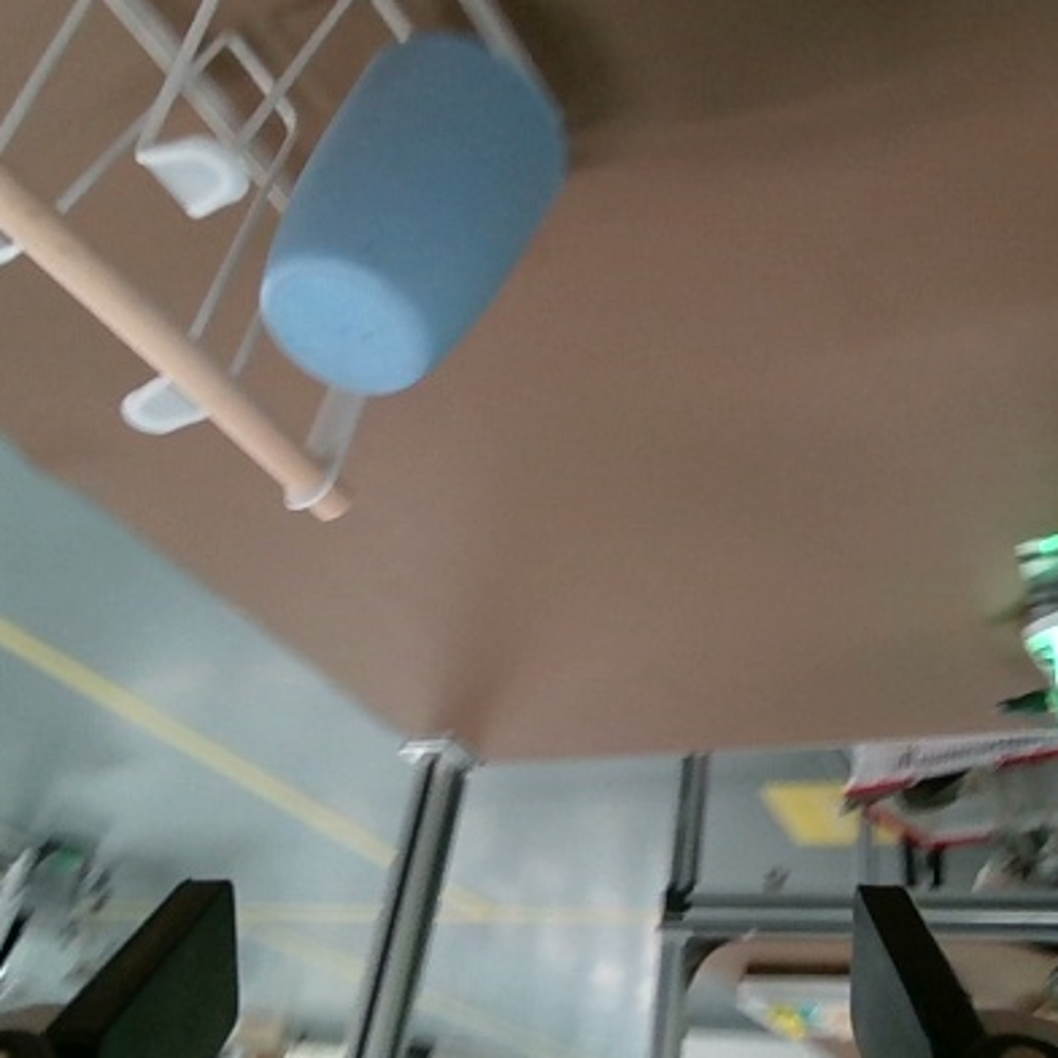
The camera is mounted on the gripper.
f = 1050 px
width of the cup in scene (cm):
7
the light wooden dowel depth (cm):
27
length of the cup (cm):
12
